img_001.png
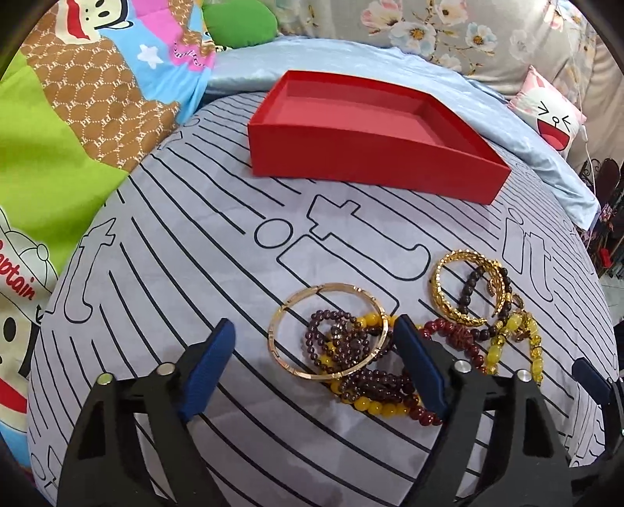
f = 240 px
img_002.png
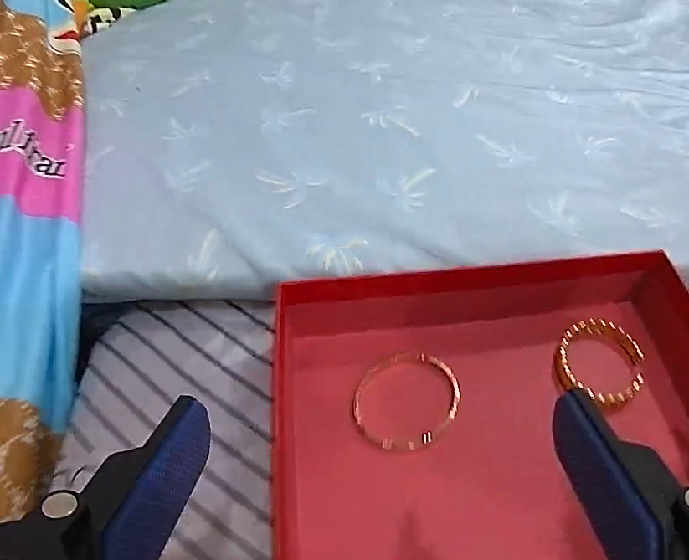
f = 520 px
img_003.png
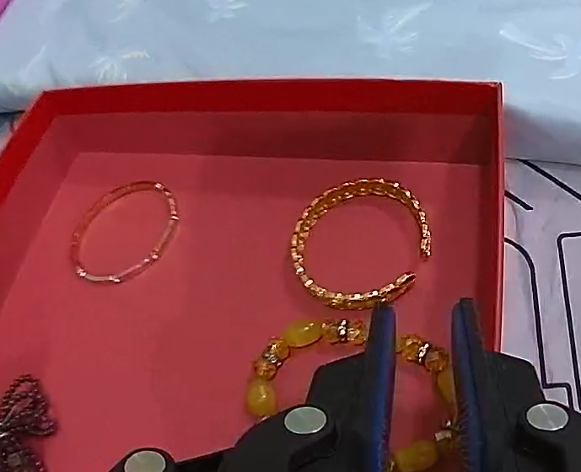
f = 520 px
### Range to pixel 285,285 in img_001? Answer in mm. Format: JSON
{"estimate_mm": 136}

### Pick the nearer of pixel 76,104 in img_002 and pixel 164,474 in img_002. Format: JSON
{"estimate": "pixel 164,474 in img_002"}

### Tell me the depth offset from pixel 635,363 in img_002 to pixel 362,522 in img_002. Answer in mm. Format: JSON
{"estimate_mm": -46}

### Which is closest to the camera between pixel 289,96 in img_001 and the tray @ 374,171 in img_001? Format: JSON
{"estimate": "tray @ 374,171 in img_001"}

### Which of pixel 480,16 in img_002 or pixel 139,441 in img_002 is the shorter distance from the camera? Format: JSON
{"estimate": "pixel 139,441 in img_002"}

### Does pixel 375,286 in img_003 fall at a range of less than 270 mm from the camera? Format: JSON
{"estimate": true}

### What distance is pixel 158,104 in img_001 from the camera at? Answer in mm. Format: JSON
{"estimate_mm": 255}

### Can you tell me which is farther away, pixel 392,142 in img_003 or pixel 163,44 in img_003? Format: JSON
{"estimate": "pixel 163,44 in img_003"}

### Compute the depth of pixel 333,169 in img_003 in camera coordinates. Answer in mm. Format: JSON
{"estimate_mm": 236}

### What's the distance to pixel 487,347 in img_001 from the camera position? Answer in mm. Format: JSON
{"estimate_mm": 118}

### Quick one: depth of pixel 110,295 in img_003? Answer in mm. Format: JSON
{"estimate_mm": 233}

